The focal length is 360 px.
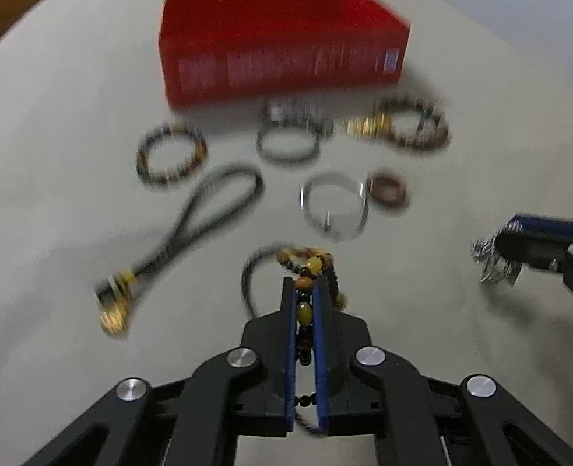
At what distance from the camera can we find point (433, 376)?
0.17 meters

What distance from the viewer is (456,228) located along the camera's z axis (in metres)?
0.23

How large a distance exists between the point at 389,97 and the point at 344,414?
1.076 feet

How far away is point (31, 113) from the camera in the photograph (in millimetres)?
315

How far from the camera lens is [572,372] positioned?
0.528 feet

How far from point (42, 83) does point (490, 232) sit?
0.52 m

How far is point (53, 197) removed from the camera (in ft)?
0.79

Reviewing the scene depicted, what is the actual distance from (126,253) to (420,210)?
0.661 ft

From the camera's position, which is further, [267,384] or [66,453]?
[267,384]

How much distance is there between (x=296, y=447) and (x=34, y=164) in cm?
30.6

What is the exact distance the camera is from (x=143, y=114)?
0.31 metres

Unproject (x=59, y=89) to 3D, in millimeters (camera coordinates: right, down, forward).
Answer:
(-276, -163, 342)

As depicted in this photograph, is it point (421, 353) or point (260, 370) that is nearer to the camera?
point (260, 370)

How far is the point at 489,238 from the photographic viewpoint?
22.5 cm

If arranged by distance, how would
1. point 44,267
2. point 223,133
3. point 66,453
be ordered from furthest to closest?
point 223,133 > point 44,267 > point 66,453

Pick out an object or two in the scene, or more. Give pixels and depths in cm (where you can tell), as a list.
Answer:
- silver bangle [336, 204]
- multicoloured bead bracelet [172, 154]
- beige table [12, 177]: 25.5 cm
- wooden bead bracelet [417, 125]
- brown ring [386, 190]
- grey bangle [287, 142]

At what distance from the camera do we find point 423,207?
0.24m

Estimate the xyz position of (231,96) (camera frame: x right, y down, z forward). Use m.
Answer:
(-0.053, -0.126, 0.314)
